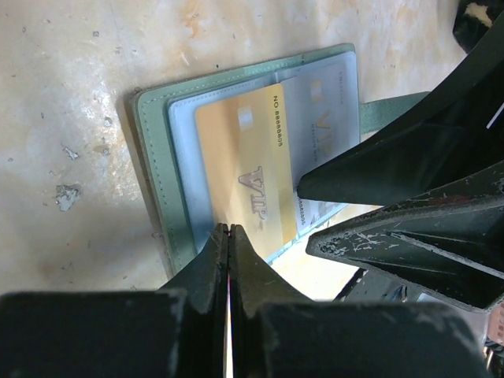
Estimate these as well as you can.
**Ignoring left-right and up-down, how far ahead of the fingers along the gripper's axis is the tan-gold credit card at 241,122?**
about 4 cm

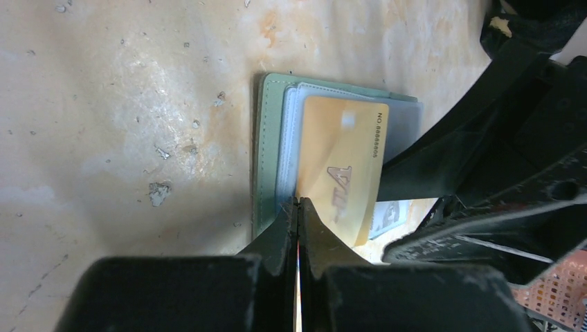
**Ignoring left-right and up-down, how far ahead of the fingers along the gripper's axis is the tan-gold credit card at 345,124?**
about 3 cm

